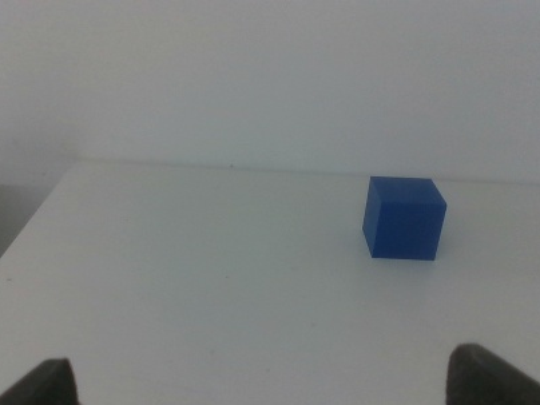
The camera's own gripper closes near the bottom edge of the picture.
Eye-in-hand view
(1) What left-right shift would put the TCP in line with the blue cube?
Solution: Maybe 11.6 cm right.
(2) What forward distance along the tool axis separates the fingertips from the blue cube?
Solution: 33.8 cm along the approach axis.
